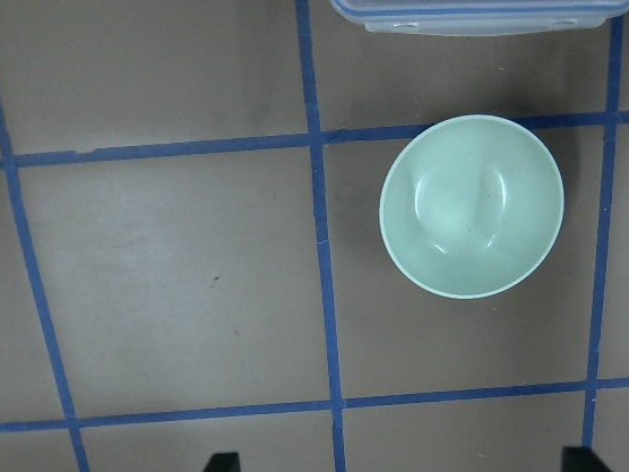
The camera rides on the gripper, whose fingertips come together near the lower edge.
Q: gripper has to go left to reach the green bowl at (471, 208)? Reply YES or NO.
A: NO
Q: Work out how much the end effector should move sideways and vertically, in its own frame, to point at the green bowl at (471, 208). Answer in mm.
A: Right 81 mm, up 79 mm.
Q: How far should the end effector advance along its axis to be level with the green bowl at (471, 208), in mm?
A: 288 mm.
